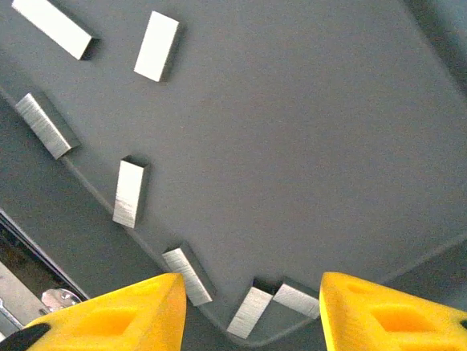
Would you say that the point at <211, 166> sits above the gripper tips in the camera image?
yes

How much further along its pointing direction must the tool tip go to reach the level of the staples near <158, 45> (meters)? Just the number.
0.072

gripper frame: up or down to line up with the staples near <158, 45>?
up

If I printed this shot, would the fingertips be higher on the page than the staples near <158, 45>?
no

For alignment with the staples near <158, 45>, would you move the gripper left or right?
left

